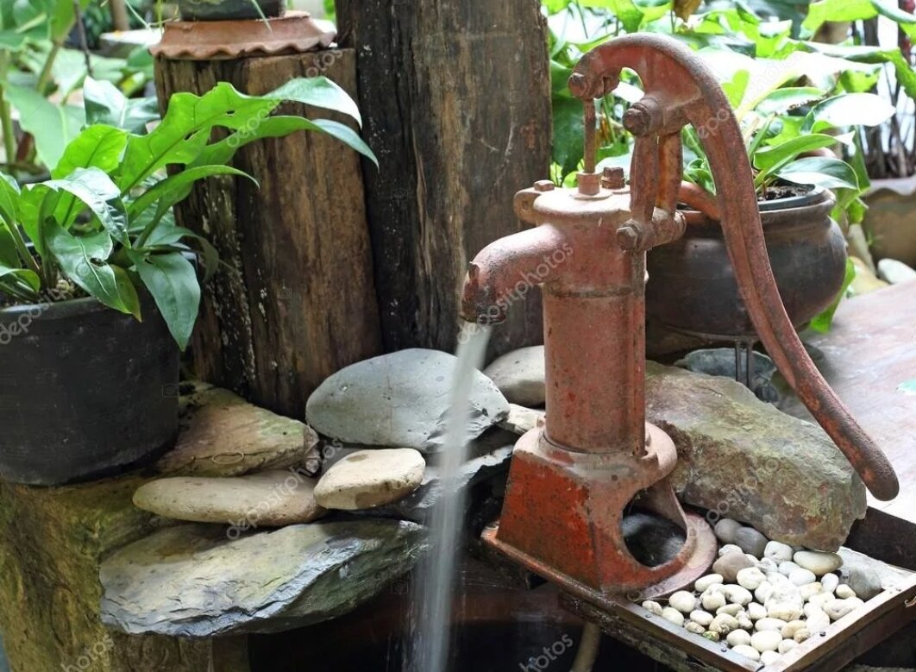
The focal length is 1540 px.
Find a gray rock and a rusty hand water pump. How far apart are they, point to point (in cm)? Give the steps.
Gray rock: at (253, 575), depth ≈ 120.4 cm
Rusty hand water pump: at (613, 337), depth ≈ 112.7 cm
Gap across the image ≈ 33.1 cm
Depth gap = 120.4 - 112.7 = 7.7 cm
Straight-line distance = √(gap across the image² + depth gap²) = √(33.1² + 7.7²) = 34.0 cm
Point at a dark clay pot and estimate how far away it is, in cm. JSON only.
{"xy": [710, 269], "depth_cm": 135.1}
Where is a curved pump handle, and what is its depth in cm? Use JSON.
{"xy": [735, 203], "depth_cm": 106.6}
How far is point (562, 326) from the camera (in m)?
1.135
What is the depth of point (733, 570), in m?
1.166
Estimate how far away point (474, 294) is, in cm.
105.3
